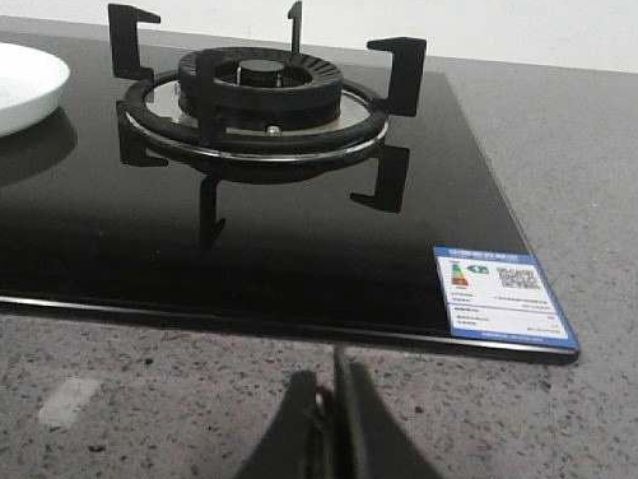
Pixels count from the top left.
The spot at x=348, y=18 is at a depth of 672 millimeters.
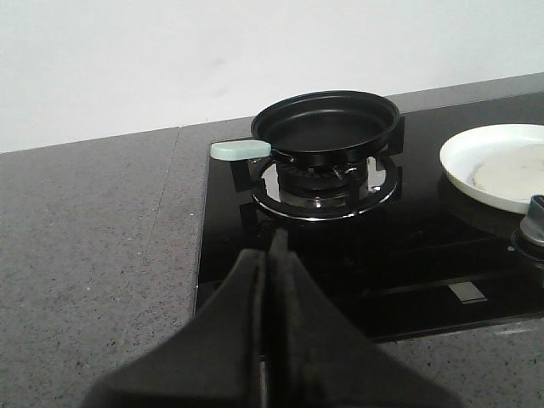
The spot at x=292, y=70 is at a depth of 726 millimeters.
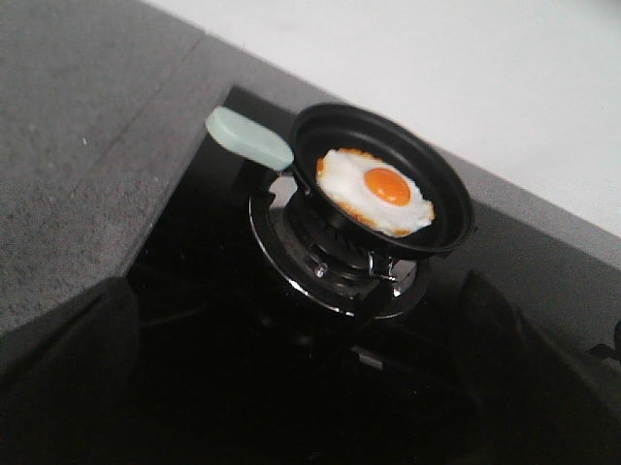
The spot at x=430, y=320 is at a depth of 415 millimeters.
